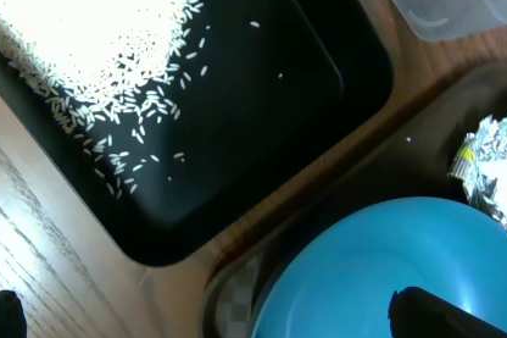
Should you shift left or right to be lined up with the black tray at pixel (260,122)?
Right, no doubt.
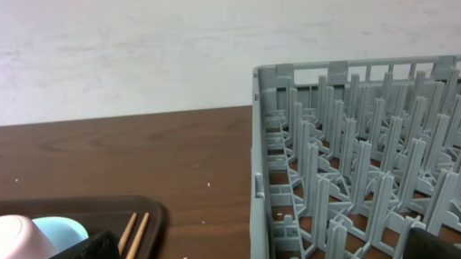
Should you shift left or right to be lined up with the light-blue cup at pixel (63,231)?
Left, no doubt.
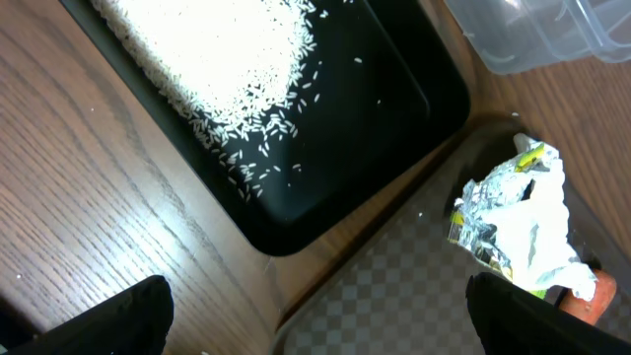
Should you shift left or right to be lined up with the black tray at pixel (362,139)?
Right, no doubt.
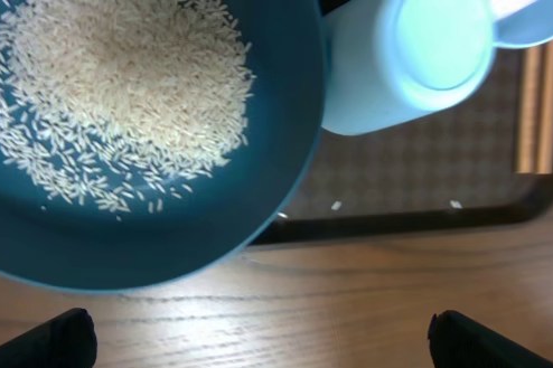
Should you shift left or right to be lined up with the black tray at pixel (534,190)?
Right, no doubt.
